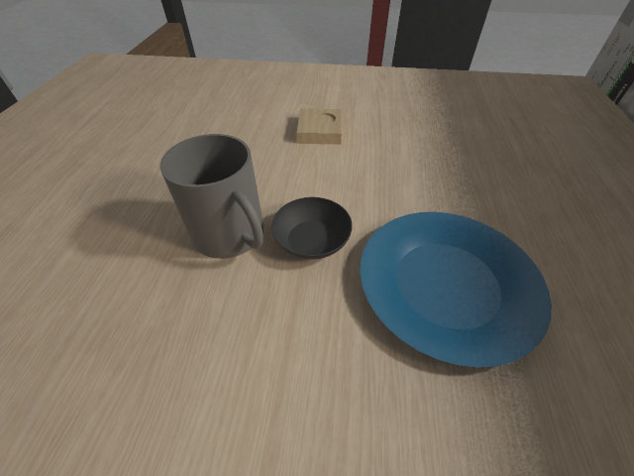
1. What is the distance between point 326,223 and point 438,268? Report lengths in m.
0.144
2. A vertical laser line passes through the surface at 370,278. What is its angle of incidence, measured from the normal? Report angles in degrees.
17
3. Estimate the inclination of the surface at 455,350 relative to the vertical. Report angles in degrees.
73
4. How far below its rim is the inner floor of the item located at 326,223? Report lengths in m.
0.025
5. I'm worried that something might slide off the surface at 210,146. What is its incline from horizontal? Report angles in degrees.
90
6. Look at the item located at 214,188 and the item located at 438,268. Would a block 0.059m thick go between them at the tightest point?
yes
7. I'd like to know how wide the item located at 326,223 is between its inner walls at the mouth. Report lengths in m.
0.092
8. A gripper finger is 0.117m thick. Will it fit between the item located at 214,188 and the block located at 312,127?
yes
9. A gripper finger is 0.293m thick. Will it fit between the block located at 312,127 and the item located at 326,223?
no
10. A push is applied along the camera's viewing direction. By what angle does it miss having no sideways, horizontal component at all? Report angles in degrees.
41
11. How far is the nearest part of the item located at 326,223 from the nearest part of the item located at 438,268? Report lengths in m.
0.020
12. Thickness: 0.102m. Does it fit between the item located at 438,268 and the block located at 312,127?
yes
